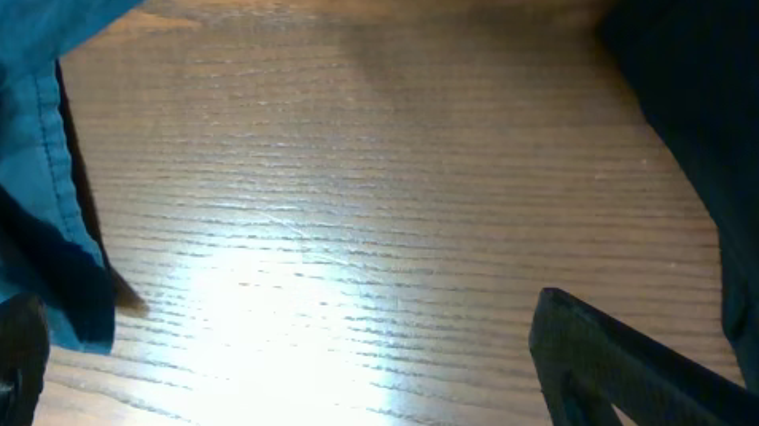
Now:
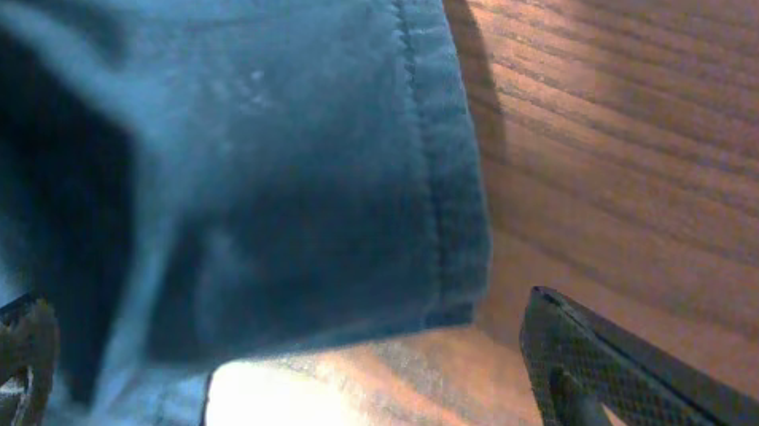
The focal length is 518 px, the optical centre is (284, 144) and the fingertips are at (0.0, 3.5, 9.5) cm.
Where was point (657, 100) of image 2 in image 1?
out of view
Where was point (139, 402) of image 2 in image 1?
[26, 101]
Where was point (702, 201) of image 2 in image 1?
out of view
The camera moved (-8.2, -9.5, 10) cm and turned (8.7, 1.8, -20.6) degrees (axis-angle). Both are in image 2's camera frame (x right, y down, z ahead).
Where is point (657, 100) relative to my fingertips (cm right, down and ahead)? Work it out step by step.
Same point in image 1: out of view, so can't triangulate
Estimated depth ≈ 12.9 cm
Right of the camera = (x − centre x) × depth / focal length = (657 − 284) × 12.9 / 518 = 9.3 cm
Down from the camera = (y − centre y) × depth / focal length = (100 − 144) × 12.9 / 518 = -1.1 cm
Offset = (right, down, depth) − fingertips = (9.3, -1.1, 12.9) − (0.0, 3.5, 9.5) = (9.3, -4.6, 3.4) cm
Is that point where the fingertips would close? no
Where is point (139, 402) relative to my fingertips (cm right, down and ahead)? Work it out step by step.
Same point in image 1: (26, 101)
Lens distortion: small
Without the rotation = (26, 101) rotated by (-8.7, -1.8, 20.6) degrees = (27, 87)
Shift in y = 87 − 402 = -315 px
Pixels from centre = 87 − 144 = -57 px
Depth = (focal length × move down − pixels from centre × move ahead) / shift = (518 × (-9.5) − (-57) × 10) / (-315) = (-4921 − (-570)) / (-315) = -4351 / (-315) = 13.8 cm
Right of the camera = (x − centre x) × depth / focal length = (139 − 284) × 13.8 / 518 = -3.9 cm
Down from the camera = (y − centre y) × depth / focal length = (402 − 144) × 13.8 / 518 = 6.9 cm
Offset = (right, down, depth) − fingertips = (-3.9, 6.9, 13.8) − (0.0, 3.5, 9.5) = (-3.9, 3.4, 4.3) cm
Is that point where the fingertips would close? no
